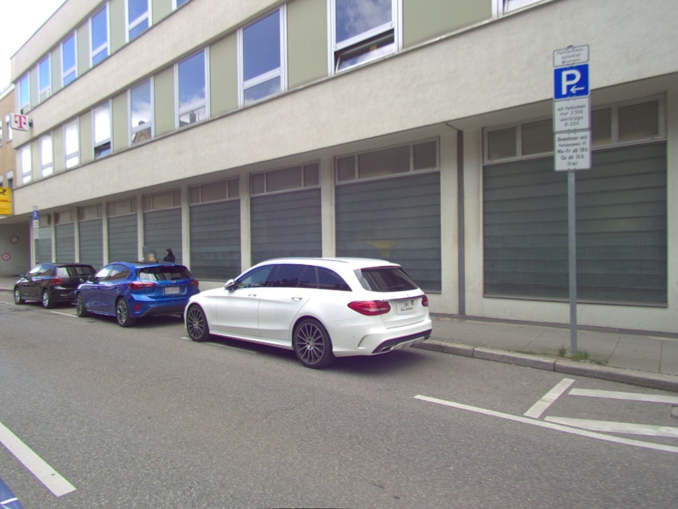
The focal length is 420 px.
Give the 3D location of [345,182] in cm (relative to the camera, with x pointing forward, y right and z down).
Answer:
(1092, 17, -180)

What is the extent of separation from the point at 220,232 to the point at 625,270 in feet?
36.3

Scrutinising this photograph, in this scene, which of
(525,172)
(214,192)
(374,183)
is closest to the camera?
(525,172)

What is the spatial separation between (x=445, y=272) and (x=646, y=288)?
3.40 metres

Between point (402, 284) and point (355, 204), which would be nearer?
point (402, 284)

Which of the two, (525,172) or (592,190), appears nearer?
(592,190)

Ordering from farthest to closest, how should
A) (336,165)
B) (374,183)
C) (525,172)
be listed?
1. (336,165)
2. (374,183)
3. (525,172)

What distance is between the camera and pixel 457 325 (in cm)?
811

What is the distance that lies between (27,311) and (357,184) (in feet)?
35.6

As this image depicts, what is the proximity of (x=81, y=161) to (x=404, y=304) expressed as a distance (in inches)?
761

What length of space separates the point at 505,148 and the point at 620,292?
10.7 feet

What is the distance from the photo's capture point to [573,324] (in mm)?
7927

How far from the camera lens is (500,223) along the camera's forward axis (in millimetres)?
8743

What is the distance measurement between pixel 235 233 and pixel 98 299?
16.0 feet

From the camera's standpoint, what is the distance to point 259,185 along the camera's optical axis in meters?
13.3

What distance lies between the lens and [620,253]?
300 inches

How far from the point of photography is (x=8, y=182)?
1126 inches

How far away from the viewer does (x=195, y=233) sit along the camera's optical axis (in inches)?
590

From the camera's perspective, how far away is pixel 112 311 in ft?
31.1

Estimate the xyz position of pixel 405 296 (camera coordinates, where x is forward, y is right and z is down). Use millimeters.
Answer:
(5470, 842, 521)

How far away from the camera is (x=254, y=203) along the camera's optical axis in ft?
43.2

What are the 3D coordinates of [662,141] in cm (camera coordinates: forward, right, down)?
(725, 524, -178)

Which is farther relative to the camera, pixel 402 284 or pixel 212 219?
pixel 212 219
